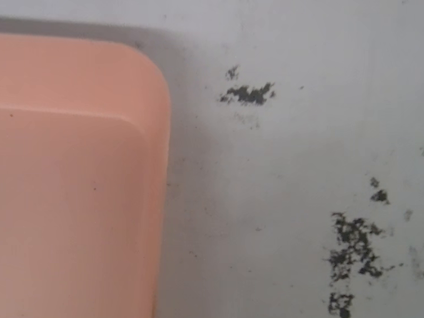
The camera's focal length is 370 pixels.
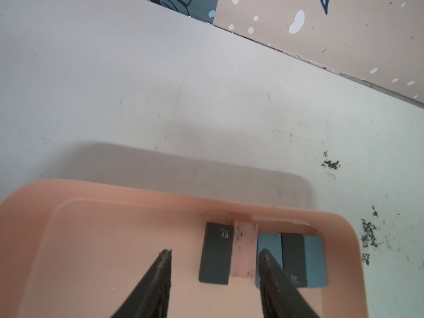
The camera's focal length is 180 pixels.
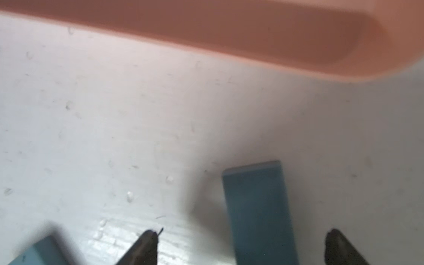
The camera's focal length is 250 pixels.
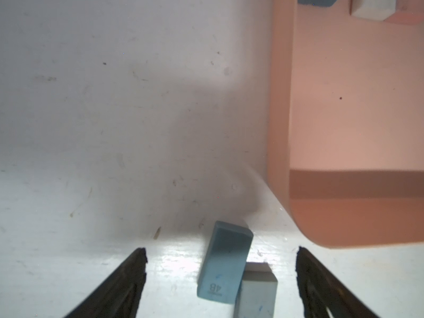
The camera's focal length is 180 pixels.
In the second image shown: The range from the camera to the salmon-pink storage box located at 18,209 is 11.6 centimetres.
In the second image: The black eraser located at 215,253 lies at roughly 15.5 centimetres from the camera.
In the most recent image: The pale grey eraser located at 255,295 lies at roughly 11.8 centimetres from the camera.
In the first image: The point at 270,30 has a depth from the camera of 22.5 centimetres.
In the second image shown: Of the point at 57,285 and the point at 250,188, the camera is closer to the point at 57,285.
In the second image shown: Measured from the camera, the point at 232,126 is 20.4 centimetres away.
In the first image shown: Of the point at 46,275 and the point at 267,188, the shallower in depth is the point at 46,275.
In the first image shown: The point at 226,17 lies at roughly 22.4 centimetres from the camera.
